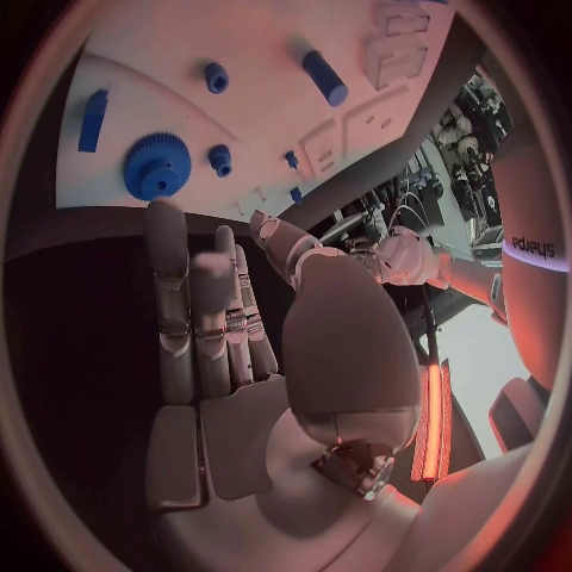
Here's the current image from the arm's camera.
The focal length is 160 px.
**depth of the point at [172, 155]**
about 9.8 cm

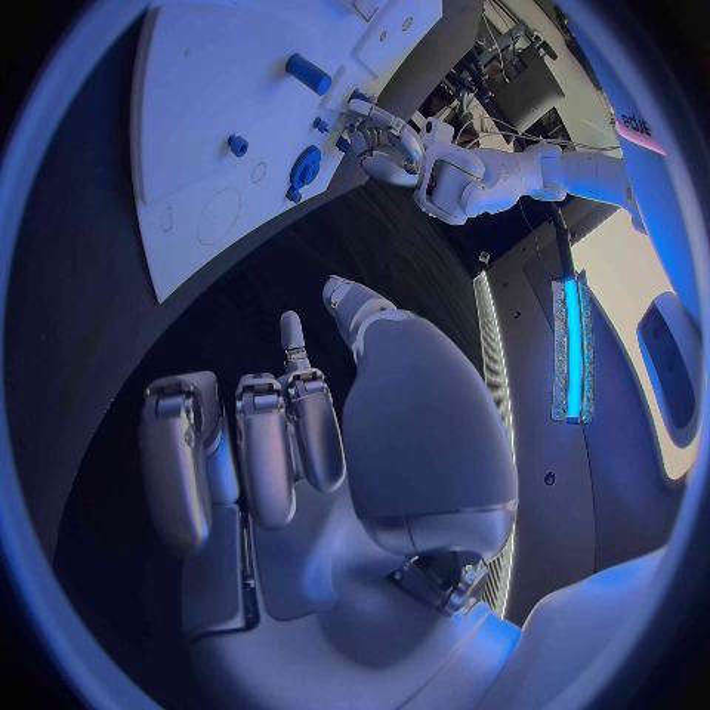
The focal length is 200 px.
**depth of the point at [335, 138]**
about 26.6 cm

